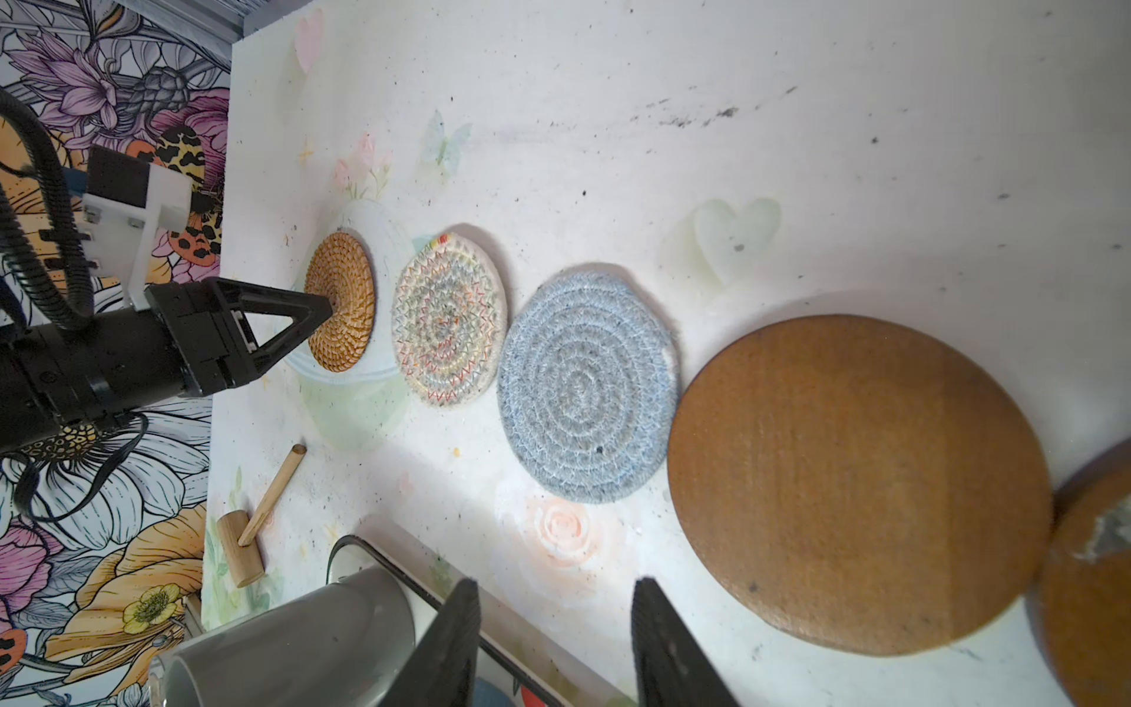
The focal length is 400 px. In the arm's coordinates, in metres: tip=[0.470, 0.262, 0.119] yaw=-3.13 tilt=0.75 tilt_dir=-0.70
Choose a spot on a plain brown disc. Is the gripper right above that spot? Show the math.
Plain brown disc: pixel (862, 496)
Where the gripper would land: (673, 499)
Error right in the image ≈ 0.064 m
Error up in the image ≈ 0.012 m
Image right, in the arm's axes = (cos(yaw), sin(yaw)) = (cos(-3.13), sin(-3.13)) = (-1.000, -0.012)
Image up, in the arm's axes = (-sin(yaw), cos(yaw)) = (0.012, -1.000)
Move = error right * image right + error up * image up = 0.064 * (-1.000, -0.012) + 0.012 * (0.012, -1.000) = (-0.064, -0.013) m
Target = tip + move = (0.470, 0.262) + (-0.064, -0.013) = (0.406, 0.249) m
Length of the move = sqrt((-0.064)^2 + (-0.013)^2) = 0.065 m
Lined up (within 0.02 m)? 0.065 >= 0.02, so no
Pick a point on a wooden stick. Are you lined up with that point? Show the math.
Wooden stick: pixel (296, 455)
Where the gripper would land: (673, 499)
Error right in the image ≈ -0.350 m
Error up in the image ≈ -0.018 m (measured in the arm's xy plane; from this camera angle, the point appears above the landing spot)
Image right, in the arm's axes = (cos(yaw), sin(yaw)) = (cos(-3.13), sin(-3.13)) = (-1.000, -0.012)
Image up, in the arm's axes = (-sin(yaw), cos(yaw)) = (0.012, -1.000)
Move = error right * image right + error up * image up = -0.350 * (-1.000, -0.012) + (-0.018) * (0.012, -1.000) = (0.350, 0.022) m
Target = tip + move = (0.470, 0.262) + (0.350, 0.022) = (0.820, 0.284) m
Length of the move = sqrt(0.350^2 + 0.022^2) = 0.351 m
Lined up (within 0.02 m)? 0.351 >= 0.02, so no
